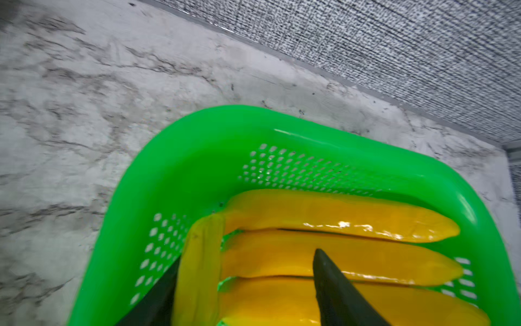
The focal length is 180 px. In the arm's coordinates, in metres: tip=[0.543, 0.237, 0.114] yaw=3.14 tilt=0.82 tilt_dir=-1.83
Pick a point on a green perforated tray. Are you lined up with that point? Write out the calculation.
Green perforated tray: at (197, 155)
Spot straight below the gripper: (229, 243)
Gap right in the picture ≈ -0.034 m
Gap up in the picture ≈ 0.053 m
Picture right, in the arm's axes = (cos(yaw), sin(yaw)) = (cos(3.14), sin(3.14)) = (-1.000, 0.002)
Picture up, in the arm's axes = (-sin(yaw), cos(yaw)) = (-0.002, -1.000)
Move = gap right × picture right + gap up × picture up = -0.034 × (-1.000, 0.002) + 0.053 × (-0.002, -1.000) = (0.034, -0.053) m
Goal = tip + move = (0.543, 0.237) + (0.034, -0.053) = (0.577, 0.184) m
Distance to move = √(0.034² + (-0.053)²) = 0.063 m
Lined up (within 0.02 m)? 0.063 ≥ 0.02, so no
